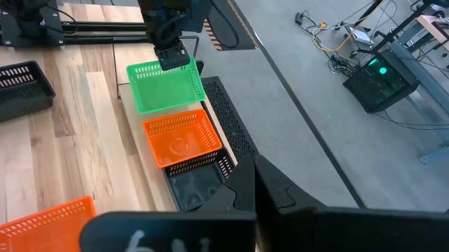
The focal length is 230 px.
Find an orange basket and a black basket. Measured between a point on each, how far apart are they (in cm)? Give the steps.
Orange basket: pixel (181, 135), depth ≈ 57.9 cm
Black basket: pixel (27, 93), depth ≈ 52.8 cm
Gap in the image plane ≈ 37.1 cm
Depth gap = 57.9 - 52.8 = 5.1 cm
Total distance = √(gap in the image plane² + depth gap²) = √(37.1² + 5.1²) = 37.4 cm
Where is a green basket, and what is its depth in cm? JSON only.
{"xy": [165, 89], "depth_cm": 51.5}
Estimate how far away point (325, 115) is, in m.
2.344
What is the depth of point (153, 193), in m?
0.485
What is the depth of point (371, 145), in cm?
236.6
